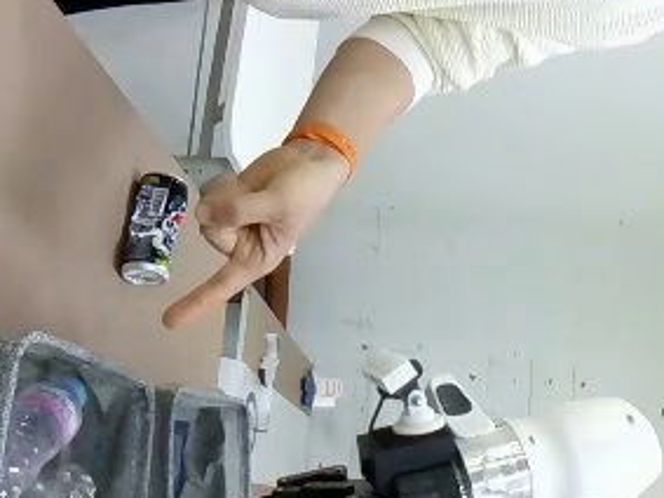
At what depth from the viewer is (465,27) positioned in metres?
0.790

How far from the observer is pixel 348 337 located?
3.900 m

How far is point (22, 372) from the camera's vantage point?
622mm

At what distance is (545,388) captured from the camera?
146.13 inches

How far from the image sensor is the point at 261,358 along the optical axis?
2.244m

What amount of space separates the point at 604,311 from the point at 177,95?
279.9cm

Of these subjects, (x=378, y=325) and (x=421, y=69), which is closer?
(x=421, y=69)

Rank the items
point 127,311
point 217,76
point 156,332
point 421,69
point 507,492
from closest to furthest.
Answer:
1. point 507,492
2. point 421,69
3. point 127,311
4. point 156,332
5. point 217,76

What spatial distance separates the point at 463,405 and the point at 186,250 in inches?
20.80

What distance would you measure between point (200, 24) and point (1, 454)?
1179 mm

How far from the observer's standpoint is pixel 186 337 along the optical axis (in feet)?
3.520

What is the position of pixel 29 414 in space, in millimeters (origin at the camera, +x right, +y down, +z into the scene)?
(-224, 117, 593)

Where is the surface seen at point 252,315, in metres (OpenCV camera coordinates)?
(-0.201, 0.166, 2.133)

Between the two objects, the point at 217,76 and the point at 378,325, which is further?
the point at 378,325

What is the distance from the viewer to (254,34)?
1419mm

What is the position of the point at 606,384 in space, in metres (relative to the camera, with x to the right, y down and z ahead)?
(1.241, 0.594, 3.680)

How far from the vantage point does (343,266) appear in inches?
157.49

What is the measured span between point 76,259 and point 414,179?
310.0 cm

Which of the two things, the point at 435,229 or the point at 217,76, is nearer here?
the point at 217,76

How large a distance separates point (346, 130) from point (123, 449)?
0.340 meters

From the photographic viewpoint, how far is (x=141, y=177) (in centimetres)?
87.5

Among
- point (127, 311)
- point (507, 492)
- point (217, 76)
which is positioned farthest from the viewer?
point (217, 76)

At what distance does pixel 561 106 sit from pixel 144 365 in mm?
2488
